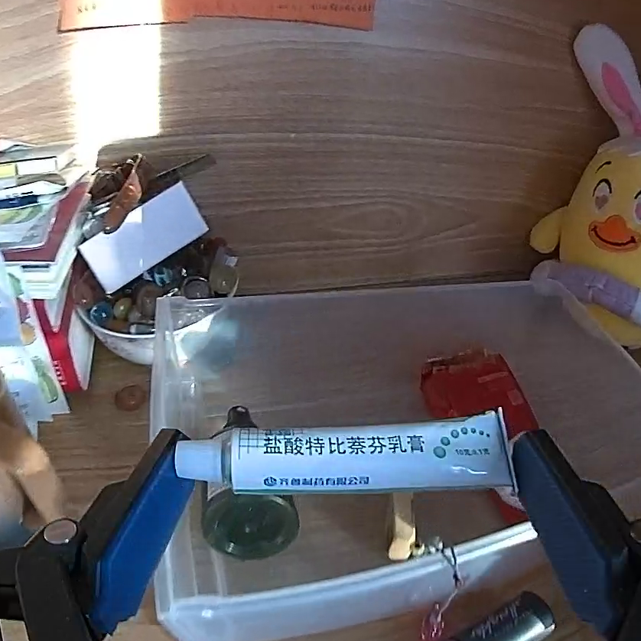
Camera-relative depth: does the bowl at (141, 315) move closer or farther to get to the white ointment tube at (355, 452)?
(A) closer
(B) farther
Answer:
A
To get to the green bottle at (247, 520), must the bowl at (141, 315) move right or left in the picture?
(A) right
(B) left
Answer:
A
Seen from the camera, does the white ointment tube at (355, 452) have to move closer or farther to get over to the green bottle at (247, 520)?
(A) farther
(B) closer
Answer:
A
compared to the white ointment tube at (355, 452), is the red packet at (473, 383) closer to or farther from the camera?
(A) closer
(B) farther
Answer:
B
